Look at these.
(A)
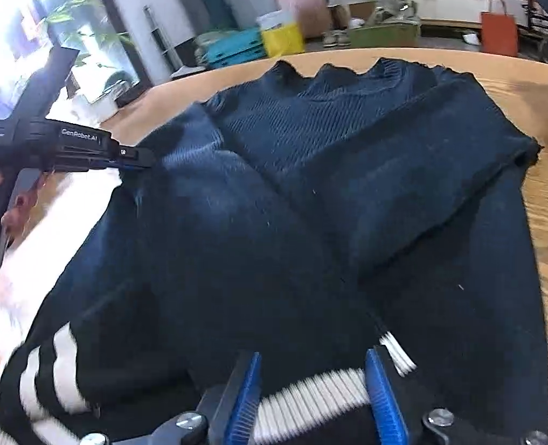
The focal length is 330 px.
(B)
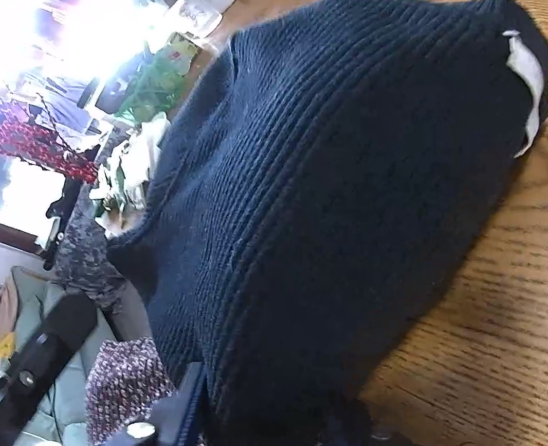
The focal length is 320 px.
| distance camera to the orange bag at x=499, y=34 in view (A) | 131.1 centimeters |
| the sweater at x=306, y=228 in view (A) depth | 15.8 centimeters |
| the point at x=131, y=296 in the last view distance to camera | 126.1 centimeters |
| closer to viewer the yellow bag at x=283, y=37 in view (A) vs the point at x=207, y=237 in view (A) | the point at x=207, y=237 in view (A) |
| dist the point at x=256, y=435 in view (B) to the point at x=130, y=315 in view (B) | 132.0 centimeters |
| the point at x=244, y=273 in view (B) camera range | 7.7 centimeters |
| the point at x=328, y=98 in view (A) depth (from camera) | 29.5 centimeters |
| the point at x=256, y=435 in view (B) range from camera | 8.3 centimeters |
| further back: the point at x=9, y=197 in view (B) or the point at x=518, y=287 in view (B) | the point at x=9, y=197 in view (B) |
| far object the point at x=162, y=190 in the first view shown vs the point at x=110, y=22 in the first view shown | the point at x=110, y=22 in the first view shown |
